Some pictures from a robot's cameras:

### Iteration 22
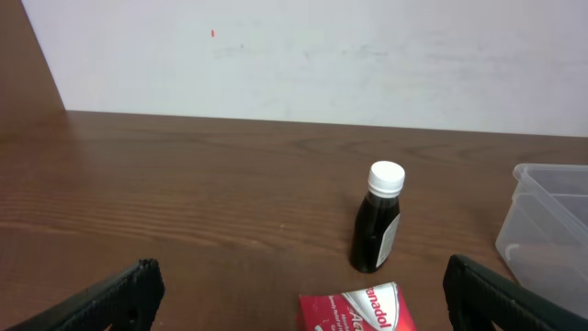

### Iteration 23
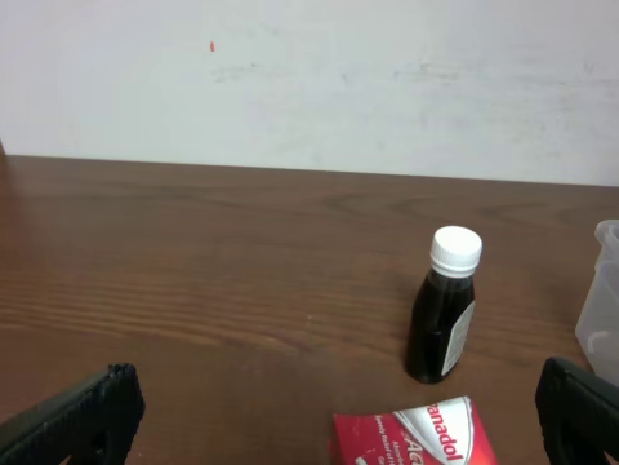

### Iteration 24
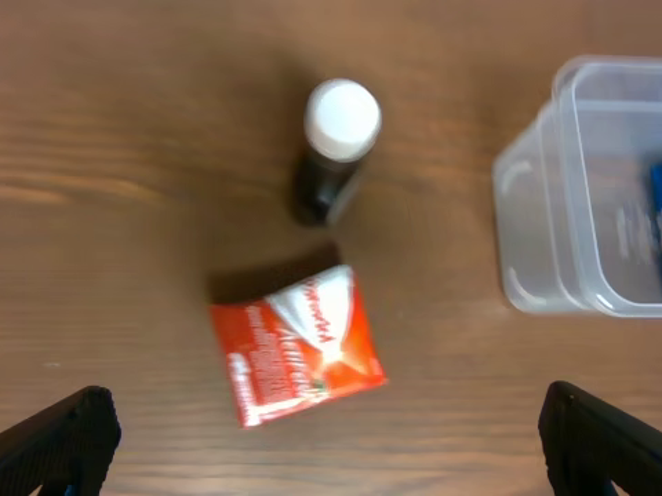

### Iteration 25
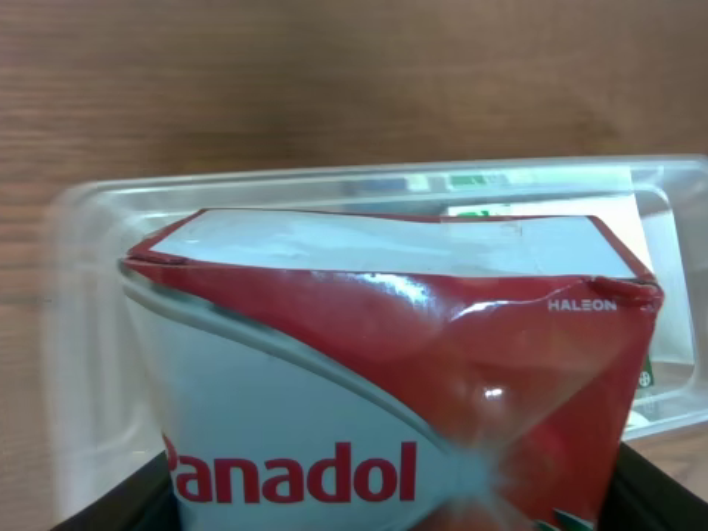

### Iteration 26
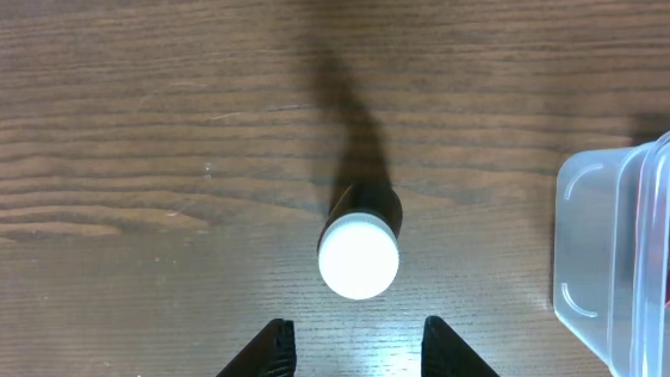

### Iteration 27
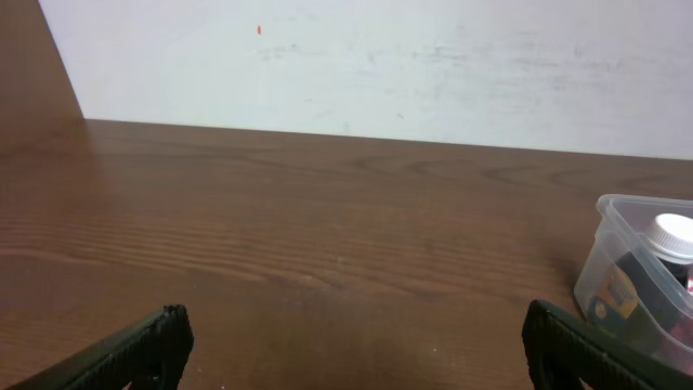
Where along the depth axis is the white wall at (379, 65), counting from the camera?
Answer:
56.0 cm from the camera.
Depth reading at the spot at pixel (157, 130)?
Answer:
I'd say 62.7 cm.
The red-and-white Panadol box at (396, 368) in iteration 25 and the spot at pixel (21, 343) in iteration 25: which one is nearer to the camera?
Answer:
the red-and-white Panadol box at (396, 368) in iteration 25
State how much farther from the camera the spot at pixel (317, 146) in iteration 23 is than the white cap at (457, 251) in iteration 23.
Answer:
Close to 34.3 cm.
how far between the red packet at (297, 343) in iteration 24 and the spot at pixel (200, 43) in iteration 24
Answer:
Around 22.4 cm, point to point.
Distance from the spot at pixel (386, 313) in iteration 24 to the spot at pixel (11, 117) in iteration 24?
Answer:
My estimate is 27.8 cm.
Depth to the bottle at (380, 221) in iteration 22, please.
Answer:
Maybe 26.9 cm.
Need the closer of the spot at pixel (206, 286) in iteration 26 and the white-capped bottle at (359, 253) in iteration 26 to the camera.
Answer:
Pretty sure it's the white-capped bottle at (359, 253) in iteration 26.
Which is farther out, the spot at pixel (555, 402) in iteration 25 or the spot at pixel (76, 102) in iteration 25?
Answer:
the spot at pixel (76, 102) in iteration 25
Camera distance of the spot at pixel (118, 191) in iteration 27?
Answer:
45.7 cm or so.
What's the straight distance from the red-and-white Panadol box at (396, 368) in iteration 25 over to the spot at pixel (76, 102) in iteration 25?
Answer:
29.4 cm
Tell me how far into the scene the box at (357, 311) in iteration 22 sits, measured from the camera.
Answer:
22.8 cm.
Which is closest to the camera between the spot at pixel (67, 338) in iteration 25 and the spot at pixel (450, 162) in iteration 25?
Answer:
The nearer one is the spot at pixel (67, 338) in iteration 25.
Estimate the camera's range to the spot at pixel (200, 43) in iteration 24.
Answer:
31.6 cm.
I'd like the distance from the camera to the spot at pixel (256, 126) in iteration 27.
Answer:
64.0 cm.
